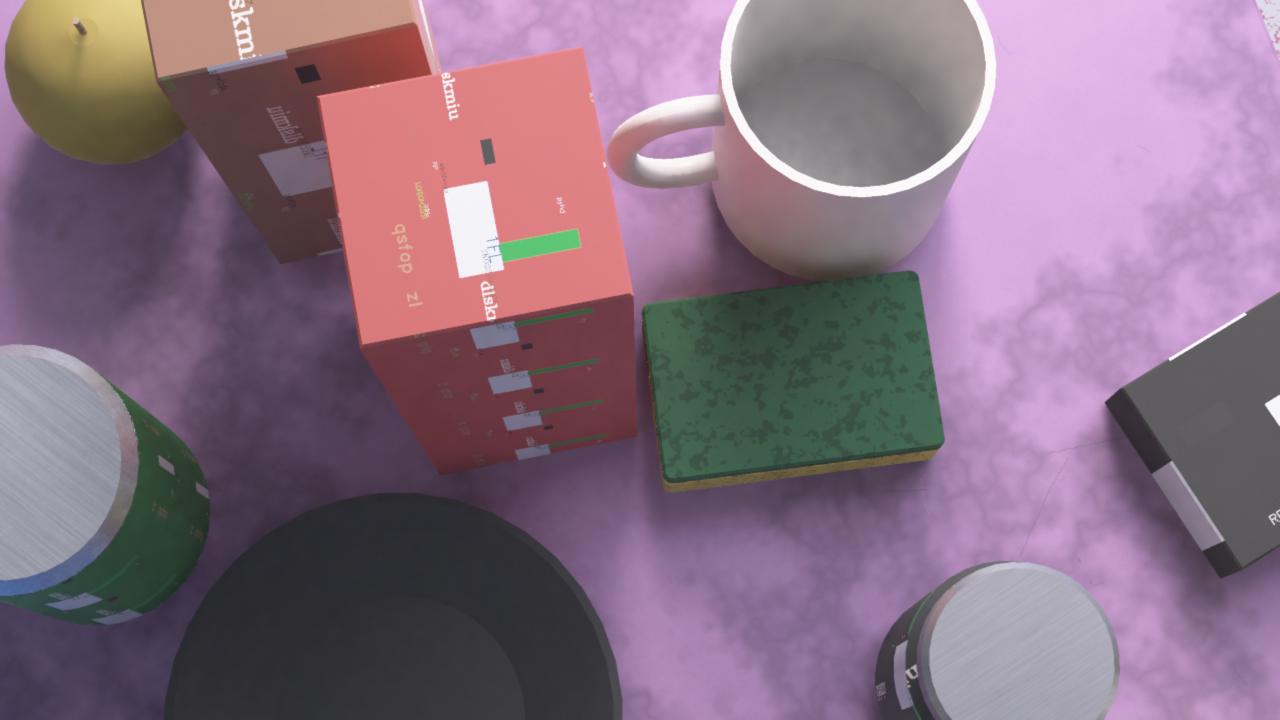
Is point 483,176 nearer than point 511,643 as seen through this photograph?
Yes

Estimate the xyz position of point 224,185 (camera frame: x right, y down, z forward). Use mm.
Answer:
(-146, -62, 733)

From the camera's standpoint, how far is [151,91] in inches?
27.01

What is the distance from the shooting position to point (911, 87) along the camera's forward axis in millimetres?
730

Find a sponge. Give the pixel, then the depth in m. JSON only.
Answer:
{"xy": [791, 381], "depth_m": 0.689}

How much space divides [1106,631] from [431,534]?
8.90 inches

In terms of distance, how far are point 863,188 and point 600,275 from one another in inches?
5.36

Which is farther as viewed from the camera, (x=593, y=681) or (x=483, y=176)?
(x=593, y=681)

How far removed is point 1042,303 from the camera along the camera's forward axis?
28.46 inches

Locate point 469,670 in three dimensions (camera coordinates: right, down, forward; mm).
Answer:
(-57, 104, 693)

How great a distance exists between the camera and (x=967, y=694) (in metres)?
0.588

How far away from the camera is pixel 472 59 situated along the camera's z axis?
2.436ft

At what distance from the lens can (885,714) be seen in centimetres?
67.8

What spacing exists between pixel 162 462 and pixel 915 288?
0.252 metres

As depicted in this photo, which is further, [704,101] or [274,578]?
[274,578]

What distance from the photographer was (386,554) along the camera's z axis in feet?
2.277

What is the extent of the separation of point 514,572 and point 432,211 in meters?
0.200

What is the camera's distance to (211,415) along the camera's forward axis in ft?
2.348

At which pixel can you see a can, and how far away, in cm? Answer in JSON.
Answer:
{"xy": [90, 494], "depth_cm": 59.9}
